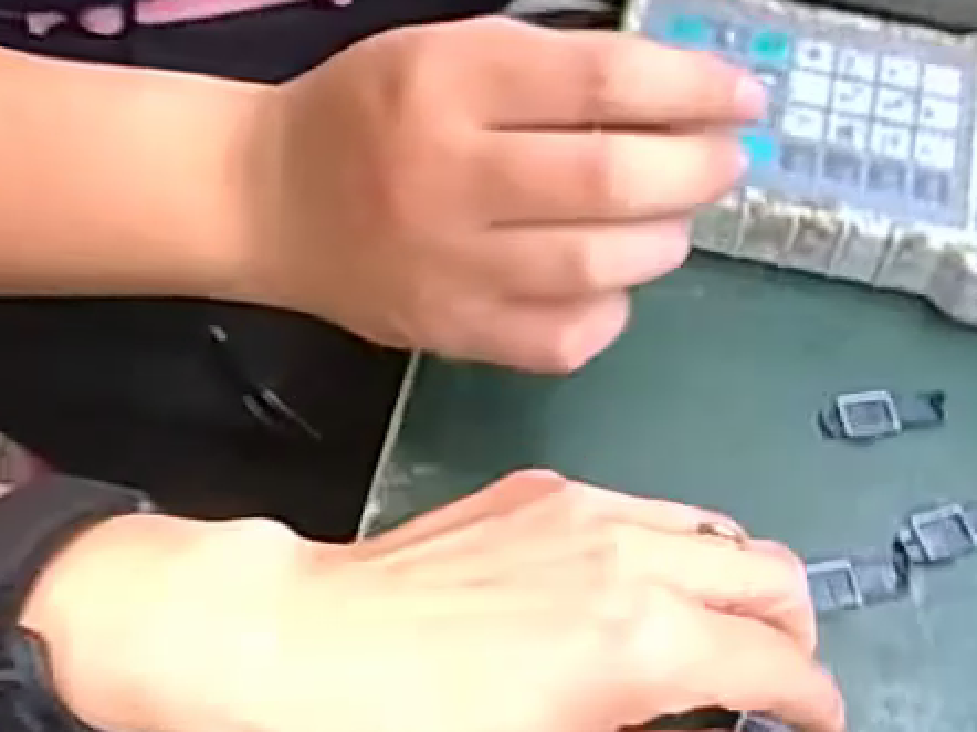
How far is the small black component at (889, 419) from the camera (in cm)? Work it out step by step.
Opposite edges: (817, 422), (946, 408)
True size ≈ 4.0 cm
Apparent size = √((946 - 817)² + (422 - 408)²) = 130 px
Focal length ≈ 1280 px
Depth = focal length · true size / apparent size = 1280 · 4.0 / 130 = 39.4 cm
